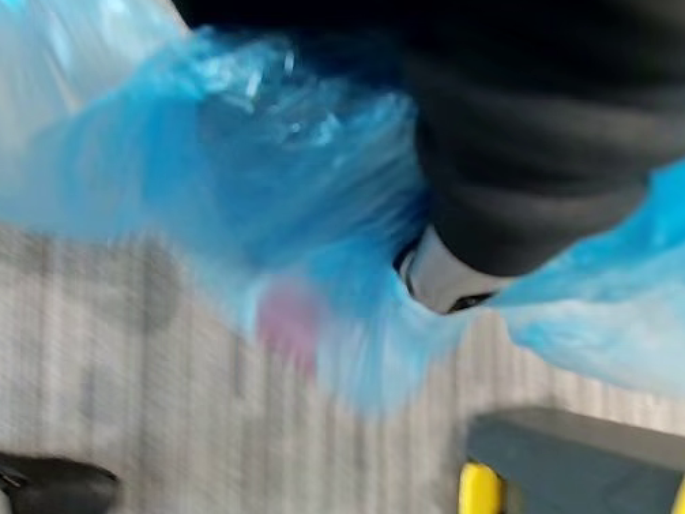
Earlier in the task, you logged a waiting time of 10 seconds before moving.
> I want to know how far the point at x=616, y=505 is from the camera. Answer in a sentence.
The estimated depth of the point at x=616, y=505 from the camera is 50.3 cm.
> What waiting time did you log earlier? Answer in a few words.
10 seconds
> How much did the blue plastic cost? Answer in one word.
Unknown
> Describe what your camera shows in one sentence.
A blurry view shows shiny translucent blue plastic next to a dark sleeve-like shape with a pale end, above a grey streaked floor with a dark and yellow object at the lower right.
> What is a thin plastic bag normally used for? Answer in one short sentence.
It is normally used for holding or carrying things, including rubbish.
